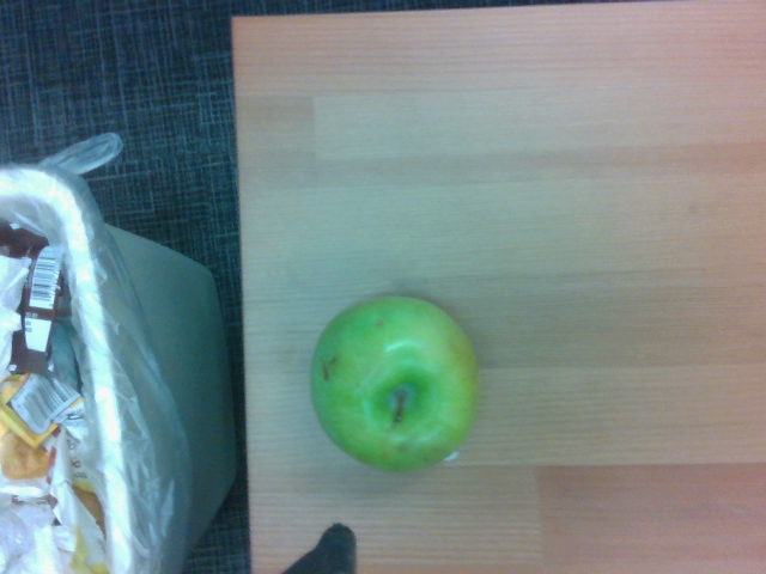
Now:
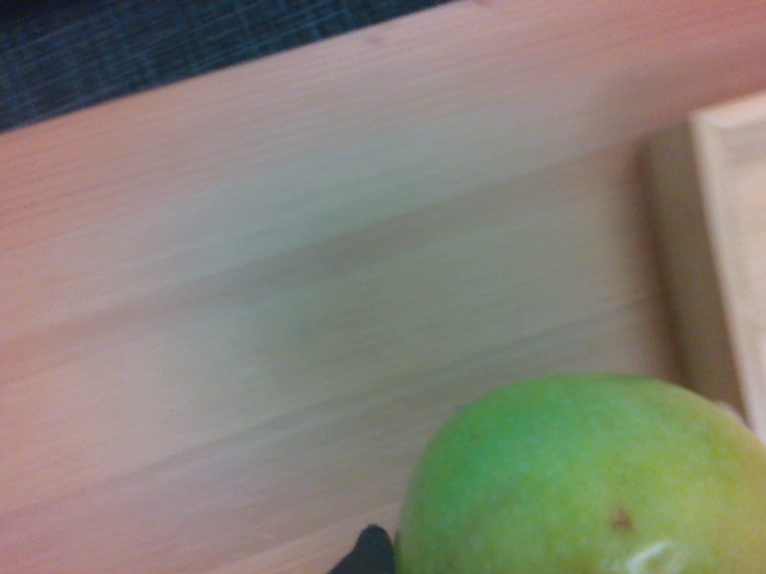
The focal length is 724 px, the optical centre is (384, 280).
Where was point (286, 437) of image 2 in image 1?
[672, 282]
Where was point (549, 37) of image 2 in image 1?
out of view
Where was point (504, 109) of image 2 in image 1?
out of view
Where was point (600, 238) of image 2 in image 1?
out of view
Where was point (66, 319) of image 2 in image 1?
[541, 151]
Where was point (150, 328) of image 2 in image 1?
[597, 173]
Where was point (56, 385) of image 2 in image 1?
[520, 195]
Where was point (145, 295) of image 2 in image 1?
[600, 149]
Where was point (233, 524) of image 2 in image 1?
[616, 333]
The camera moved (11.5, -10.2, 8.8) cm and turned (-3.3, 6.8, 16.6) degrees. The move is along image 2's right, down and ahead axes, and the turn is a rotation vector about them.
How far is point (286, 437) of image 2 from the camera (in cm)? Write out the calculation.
Match in image 1: (672, 282)
Lens distortion: small
Corrected for the turn = (672, 282) rotated by (3.3, -6.8, -16.6) degrees = (562, 174)
Parallax in x = 562 - 286 = 276 px
Pixels from centre = 562 - 384 = 178 px
Depth = (focal length * move right - pixels from centre * move ahead) / parallax = (724 * 11.5 - 178 * 8.8) / 276 = (8326 - 1566.4) / 276 = 6759.6 / 276 = 24.5 cm
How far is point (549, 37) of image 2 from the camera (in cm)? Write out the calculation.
Match in image 1: out of view, so can't triangulate
Estimated depth ≈ 25.7 cm
